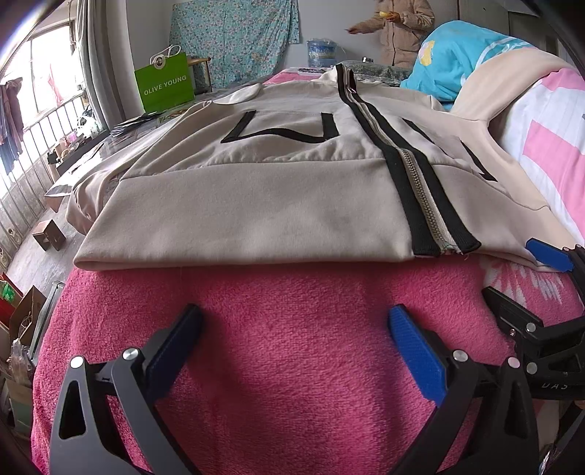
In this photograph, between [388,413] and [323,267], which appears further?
[323,267]

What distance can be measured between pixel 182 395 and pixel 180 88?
101.3cm

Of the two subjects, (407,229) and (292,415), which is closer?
(292,415)

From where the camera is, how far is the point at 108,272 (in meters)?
0.11

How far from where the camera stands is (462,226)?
0.12 m

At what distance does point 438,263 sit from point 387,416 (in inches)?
3.47

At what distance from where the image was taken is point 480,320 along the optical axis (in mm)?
89

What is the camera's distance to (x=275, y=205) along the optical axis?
13.6 cm

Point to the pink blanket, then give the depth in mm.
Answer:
[285, 329], 98 mm

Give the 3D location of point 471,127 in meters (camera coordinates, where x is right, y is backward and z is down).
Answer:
(0.320, -0.271, -0.213)

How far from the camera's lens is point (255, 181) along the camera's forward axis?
0.489 ft

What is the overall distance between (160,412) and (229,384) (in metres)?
0.04

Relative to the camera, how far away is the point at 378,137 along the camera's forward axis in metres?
0.21

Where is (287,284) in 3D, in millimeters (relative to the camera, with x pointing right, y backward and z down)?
(-4, -112, 20)

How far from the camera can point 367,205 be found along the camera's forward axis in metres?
0.13

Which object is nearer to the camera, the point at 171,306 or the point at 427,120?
the point at 171,306

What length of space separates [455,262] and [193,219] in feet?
0.53

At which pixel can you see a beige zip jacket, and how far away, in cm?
(256, 204), 13.6 cm

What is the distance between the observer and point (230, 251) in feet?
0.37
